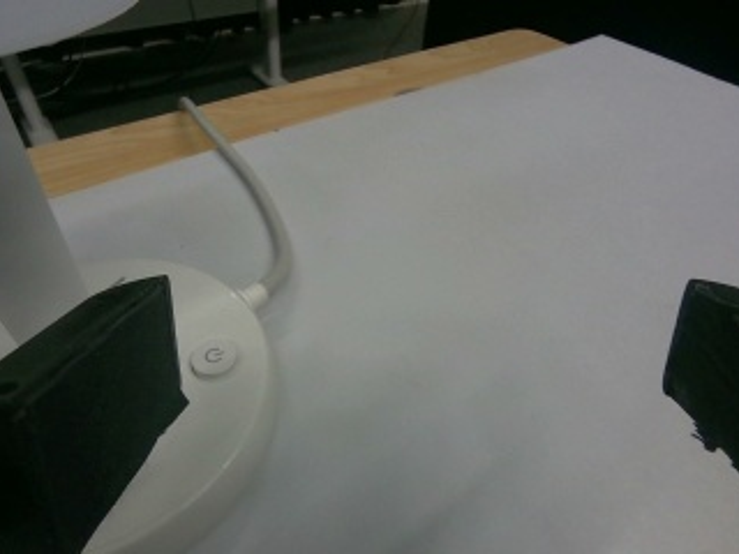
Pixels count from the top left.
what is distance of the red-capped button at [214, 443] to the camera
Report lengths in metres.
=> No red-capped button in view, so I can't say.
Give a pixel on the power button, and its distance along the optical axis in metres.
=> [213, 356], 0.166 meters
If I'm looking through this camera, how far away is the point at [322, 174] (metres)?
=> 0.299 meters from the camera.
Depth-wise, the point at [479, 418] or the point at [405, 81]: which comes first?
=> Closer: the point at [479, 418]
